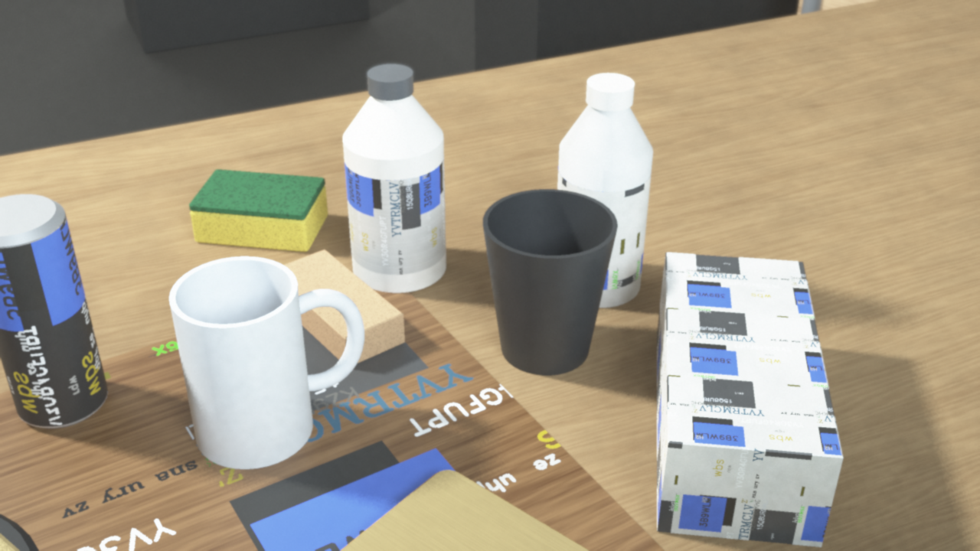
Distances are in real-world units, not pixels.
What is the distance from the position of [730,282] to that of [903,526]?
0.171 metres

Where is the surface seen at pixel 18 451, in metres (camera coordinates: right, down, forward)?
(-0.273, 0.102, 0.639)

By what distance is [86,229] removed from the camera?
33.42 inches

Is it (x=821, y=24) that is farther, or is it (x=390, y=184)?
(x=821, y=24)

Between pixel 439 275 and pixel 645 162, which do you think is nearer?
pixel 645 162

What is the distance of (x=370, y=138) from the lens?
0.721 metres

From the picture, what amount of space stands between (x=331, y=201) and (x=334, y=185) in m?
0.027

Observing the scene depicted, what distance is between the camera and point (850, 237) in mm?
844

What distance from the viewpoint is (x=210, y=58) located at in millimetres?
3310

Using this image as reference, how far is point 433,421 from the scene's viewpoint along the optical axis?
66.3cm

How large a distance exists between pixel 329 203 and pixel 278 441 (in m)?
0.301

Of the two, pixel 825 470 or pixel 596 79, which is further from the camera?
pixel 596 79

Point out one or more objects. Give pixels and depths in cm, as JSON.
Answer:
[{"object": "can", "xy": [45, 317], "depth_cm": 61.1}]

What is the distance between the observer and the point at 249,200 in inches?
32.26

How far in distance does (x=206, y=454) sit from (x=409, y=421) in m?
0.119

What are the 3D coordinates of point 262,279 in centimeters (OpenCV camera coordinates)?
(-13.1, 0.2, 63.3)

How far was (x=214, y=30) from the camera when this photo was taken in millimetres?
3387

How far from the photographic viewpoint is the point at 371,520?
1.956ft
